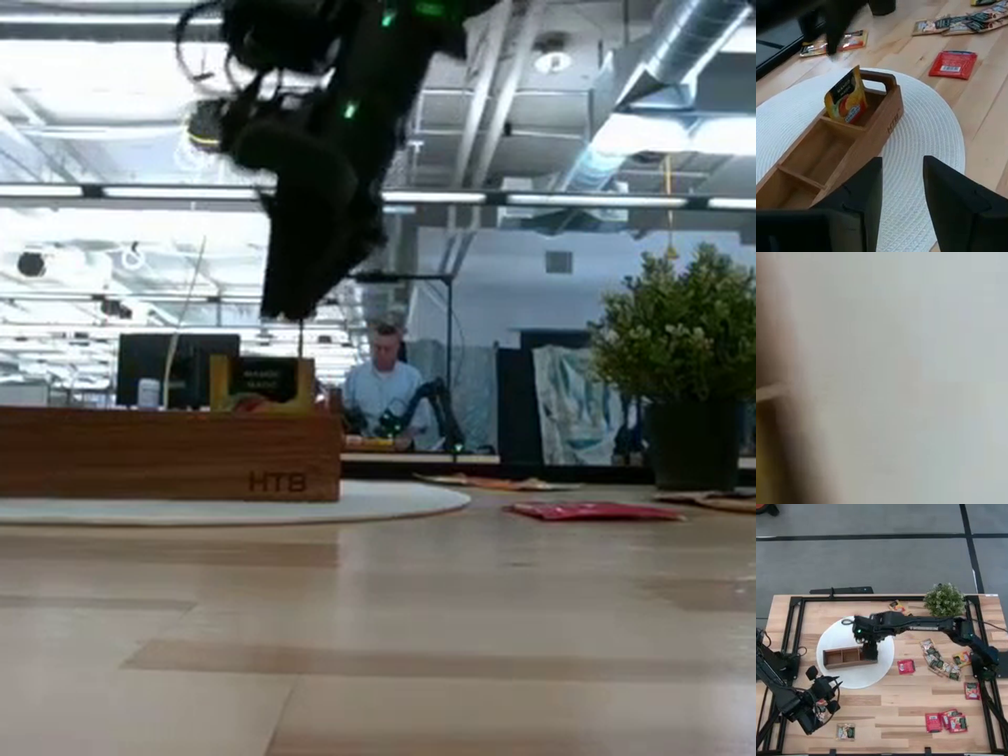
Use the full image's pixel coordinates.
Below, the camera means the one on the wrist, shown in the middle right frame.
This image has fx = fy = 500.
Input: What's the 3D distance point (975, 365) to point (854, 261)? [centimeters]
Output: Approximately 7.6 centimeters
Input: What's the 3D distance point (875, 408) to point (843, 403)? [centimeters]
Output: Approximately 1.5 centimeters
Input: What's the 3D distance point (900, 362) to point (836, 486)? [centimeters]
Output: Approximately 6.6 centimeters
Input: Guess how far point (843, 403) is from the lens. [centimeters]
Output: Approximately 23.0 centimeters
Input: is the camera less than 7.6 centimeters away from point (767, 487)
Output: No
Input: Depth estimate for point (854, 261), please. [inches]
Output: Approximately 9.6 inches
